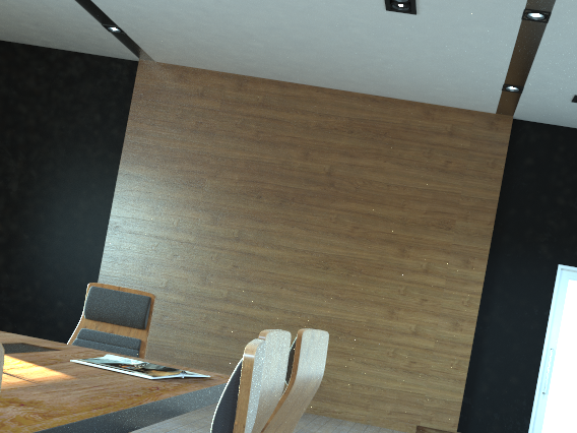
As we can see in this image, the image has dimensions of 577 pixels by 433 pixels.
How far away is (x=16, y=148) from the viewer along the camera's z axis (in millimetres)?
11181

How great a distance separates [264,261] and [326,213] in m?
0.90

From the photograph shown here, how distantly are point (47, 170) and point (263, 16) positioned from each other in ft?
13.1

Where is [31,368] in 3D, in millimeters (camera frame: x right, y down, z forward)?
(-939, 558, 3312)

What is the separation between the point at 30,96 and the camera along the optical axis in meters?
11.2

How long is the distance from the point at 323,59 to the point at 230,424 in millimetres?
8167

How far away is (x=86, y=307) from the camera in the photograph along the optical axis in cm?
498

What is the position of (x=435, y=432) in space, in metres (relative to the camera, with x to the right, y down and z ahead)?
(1.65, 2.43, 9.93)

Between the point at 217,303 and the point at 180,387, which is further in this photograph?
the point at 217,303

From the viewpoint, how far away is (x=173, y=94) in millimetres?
10839

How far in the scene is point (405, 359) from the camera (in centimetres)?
1001

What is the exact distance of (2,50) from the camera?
37.3ft

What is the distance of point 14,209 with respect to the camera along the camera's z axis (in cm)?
1109

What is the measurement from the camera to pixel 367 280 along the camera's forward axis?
10.2 m

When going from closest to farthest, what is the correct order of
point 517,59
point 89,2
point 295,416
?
point 295,416 < point 517,59 < point 89,2

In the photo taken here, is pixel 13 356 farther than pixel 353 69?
No

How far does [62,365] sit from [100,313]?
1387 millimetres

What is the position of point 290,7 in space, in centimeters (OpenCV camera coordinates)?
(2, -180, 800)

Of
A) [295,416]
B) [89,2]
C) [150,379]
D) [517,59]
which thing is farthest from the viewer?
[89,2]

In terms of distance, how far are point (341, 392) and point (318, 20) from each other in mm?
4194

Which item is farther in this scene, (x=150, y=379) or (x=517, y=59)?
(x=517, y=59)

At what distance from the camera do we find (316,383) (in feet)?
11.2

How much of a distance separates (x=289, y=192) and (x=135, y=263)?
199 cm
